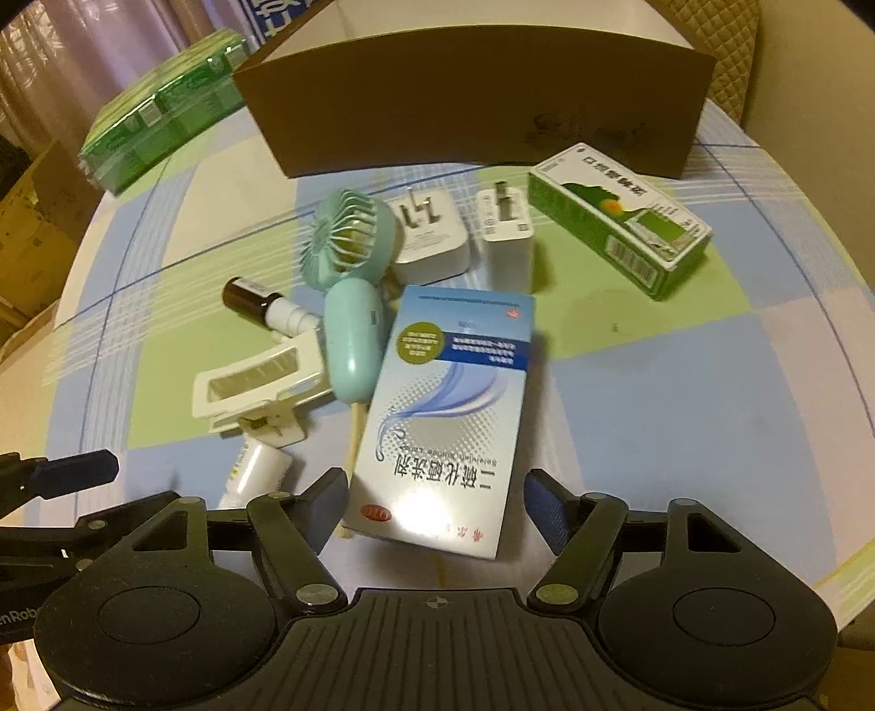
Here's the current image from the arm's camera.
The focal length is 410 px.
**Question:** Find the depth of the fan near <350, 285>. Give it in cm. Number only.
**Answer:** 21.3

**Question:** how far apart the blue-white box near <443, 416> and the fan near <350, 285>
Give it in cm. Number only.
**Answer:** 9.3

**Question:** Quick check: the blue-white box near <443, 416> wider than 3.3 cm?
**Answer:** yes

